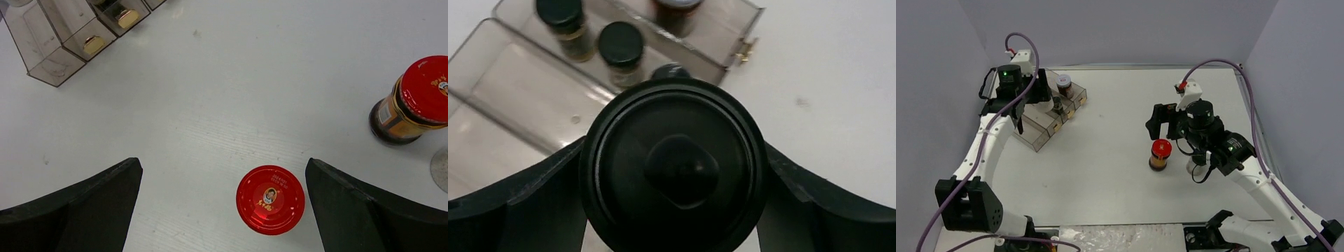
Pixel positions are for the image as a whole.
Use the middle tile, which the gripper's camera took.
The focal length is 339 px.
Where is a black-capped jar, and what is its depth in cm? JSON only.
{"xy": [672, 169], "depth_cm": 8.5}
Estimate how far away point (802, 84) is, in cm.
41.2
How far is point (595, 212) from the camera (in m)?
0.099
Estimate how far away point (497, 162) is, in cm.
35.3
